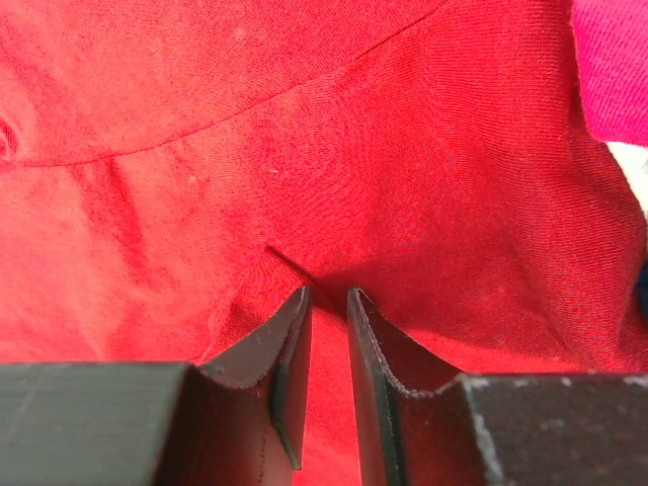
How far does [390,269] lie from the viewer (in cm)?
13.7

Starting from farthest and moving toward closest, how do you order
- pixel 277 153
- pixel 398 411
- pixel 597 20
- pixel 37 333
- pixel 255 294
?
pixel 37 333 > pixel 255 294 > pixel 277 153 > pixel 597 20 > pixel 398 411

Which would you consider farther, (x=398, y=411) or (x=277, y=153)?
(x=277, y=153)

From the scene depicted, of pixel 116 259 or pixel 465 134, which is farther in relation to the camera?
pixel 116 259

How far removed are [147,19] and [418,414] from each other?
0.442 feet

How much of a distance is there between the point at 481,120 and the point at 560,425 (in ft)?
0.298

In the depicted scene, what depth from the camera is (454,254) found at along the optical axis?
0.127 meters

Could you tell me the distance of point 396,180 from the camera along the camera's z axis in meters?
0.122

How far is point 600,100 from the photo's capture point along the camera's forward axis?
0.074 meters

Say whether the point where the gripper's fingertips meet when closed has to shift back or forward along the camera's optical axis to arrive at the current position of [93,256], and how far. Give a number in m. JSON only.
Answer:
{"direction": "forward", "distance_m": 0.029}

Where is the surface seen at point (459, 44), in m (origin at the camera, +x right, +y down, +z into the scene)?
(0.032, -0.051, 0.098)

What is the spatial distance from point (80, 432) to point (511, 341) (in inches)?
5.27

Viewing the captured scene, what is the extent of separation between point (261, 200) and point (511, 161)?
0.264ft

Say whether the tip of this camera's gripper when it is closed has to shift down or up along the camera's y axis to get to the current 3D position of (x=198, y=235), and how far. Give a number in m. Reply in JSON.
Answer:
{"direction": "up", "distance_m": 0.023}

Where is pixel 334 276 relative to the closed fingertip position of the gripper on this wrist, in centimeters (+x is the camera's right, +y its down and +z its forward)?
(0.2, -0.8, -0.4)

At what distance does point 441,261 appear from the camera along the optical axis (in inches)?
5.09

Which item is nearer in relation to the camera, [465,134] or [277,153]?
[465,134]

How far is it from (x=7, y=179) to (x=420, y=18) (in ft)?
0.593

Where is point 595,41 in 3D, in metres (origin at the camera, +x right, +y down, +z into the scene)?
(0.049, -0.039, 0.073)

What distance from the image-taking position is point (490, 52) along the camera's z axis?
95 millimetres

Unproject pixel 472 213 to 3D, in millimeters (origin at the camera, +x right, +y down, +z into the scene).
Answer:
(42, -11, 119)

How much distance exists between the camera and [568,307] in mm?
113

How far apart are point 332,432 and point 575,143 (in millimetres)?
156

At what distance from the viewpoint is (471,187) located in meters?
0.116

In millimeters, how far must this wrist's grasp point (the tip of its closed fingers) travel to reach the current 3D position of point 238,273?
38

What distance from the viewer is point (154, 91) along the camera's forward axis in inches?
5.19

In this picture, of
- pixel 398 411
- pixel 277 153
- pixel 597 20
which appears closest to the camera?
pixel 398 411
